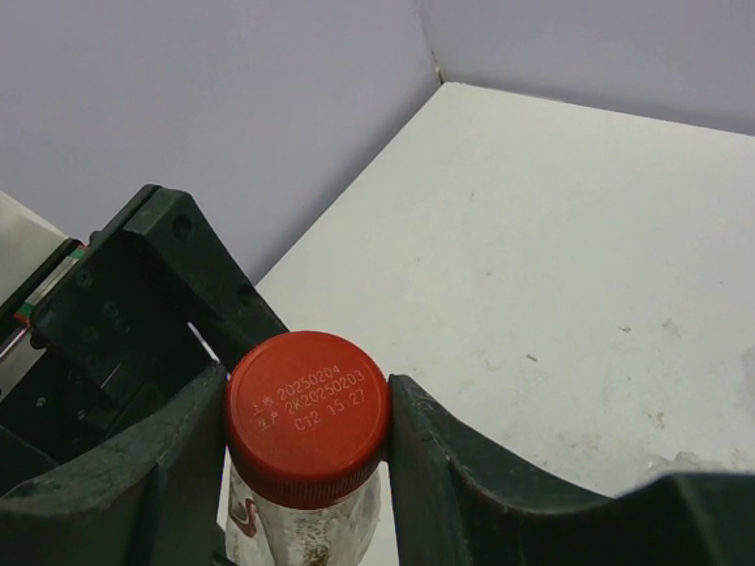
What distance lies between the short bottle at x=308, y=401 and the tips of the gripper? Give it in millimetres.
19 mm away.
